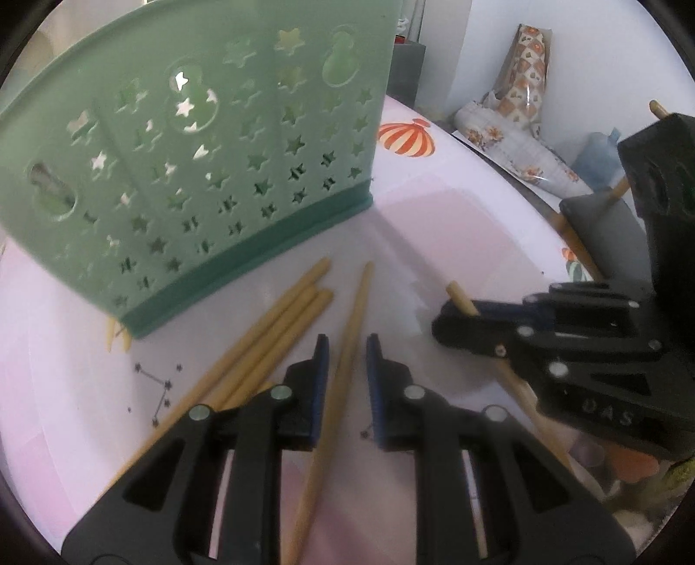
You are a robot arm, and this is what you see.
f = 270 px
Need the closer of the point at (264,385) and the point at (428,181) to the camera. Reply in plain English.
Of the point at (428,181) and the point at (264,385), the one nearer the lens is the point at (264,385).
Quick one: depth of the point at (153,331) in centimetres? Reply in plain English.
Judging by eye, the point at (153,331) is 11 cm from the camera.
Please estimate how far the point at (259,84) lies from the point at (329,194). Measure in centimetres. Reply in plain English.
The distance separating the point at (259,84) and the point at (329,194) is roughly 7 cm.
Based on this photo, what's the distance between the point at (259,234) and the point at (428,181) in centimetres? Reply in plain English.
The distance from the point at (259,234) to the point at (428,181) is 13 cm.
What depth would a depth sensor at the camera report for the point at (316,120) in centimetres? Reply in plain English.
The depth at the point at (316,120) is 9 cm.
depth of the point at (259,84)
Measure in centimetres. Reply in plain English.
In this image, the depth of the point at (259,84) is roughly 6 cm.
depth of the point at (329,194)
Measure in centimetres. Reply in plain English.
The point at (329,194) sits 13 cm from the camera.
